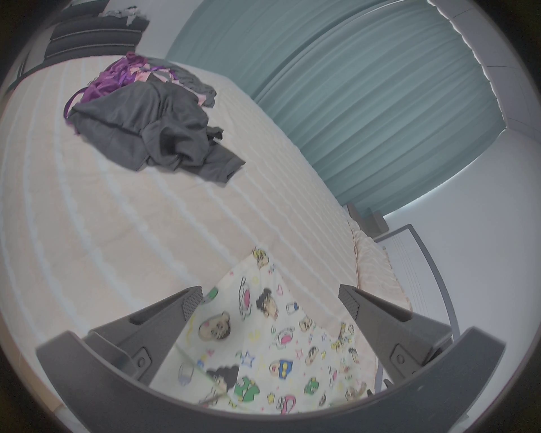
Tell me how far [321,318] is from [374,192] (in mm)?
1447

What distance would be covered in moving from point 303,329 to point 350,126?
1.416 m

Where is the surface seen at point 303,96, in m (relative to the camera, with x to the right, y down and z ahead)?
(0.287, -1.036, 1.016)

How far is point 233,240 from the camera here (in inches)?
10.89

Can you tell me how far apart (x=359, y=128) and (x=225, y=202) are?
1329mm

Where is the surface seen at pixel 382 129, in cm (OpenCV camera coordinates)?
(96.9, -74.8, 93.6)

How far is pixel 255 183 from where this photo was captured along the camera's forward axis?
422 millimetres

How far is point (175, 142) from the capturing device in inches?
8.43

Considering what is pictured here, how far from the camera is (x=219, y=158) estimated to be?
0.322 metres

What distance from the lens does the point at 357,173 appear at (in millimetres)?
1227

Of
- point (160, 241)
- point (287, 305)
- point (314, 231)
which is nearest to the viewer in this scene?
point (160, 241)

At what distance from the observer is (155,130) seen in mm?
202

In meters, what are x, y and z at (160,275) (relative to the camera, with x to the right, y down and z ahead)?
(-0.150, 0.080, 0.161)

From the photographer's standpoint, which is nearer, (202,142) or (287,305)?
(202,142)

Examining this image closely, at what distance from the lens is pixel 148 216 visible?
0.602 feet

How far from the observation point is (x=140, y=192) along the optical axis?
0.188m

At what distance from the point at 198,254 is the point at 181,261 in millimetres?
30

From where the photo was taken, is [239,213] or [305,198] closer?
[239,213]

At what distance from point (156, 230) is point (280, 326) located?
0.276 m

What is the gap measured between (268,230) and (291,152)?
2.257ft

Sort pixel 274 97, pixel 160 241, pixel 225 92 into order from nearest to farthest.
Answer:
pixel 160 241 < pixel 225 92 < pixel 274 97

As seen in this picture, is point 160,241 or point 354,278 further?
point 354,278

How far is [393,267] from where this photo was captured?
0.827m
